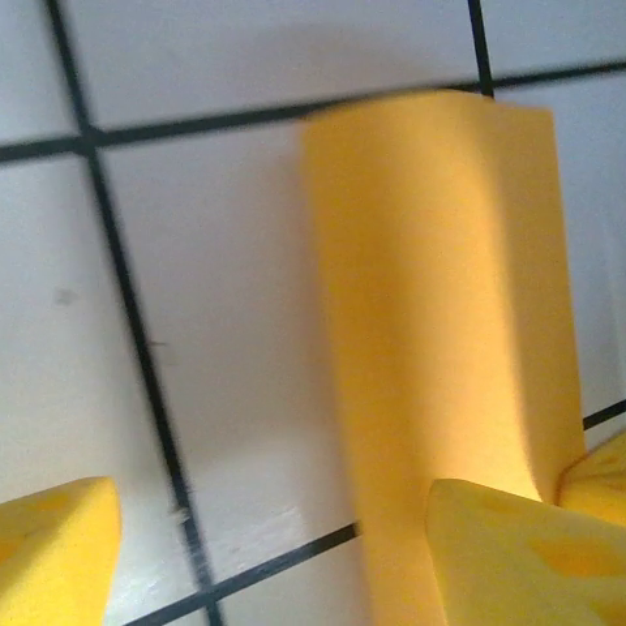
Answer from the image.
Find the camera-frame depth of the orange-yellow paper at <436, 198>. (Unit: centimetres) 12.8 centimetres
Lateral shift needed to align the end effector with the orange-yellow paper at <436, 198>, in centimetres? right 4.1 centimetres
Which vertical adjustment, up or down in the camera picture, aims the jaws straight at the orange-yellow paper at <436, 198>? up
